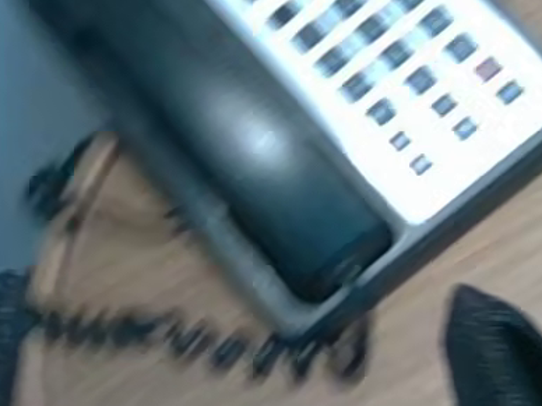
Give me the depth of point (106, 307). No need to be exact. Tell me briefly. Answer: 43 cm.
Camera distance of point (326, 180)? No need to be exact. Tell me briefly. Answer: About 36 cm from the camera.
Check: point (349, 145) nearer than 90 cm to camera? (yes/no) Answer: yes
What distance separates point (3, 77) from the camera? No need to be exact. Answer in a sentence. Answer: Point (3, 77) sits about 53 cm away.
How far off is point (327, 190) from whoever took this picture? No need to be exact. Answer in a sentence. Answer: The depth is 36 cm.
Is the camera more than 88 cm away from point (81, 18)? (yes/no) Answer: no
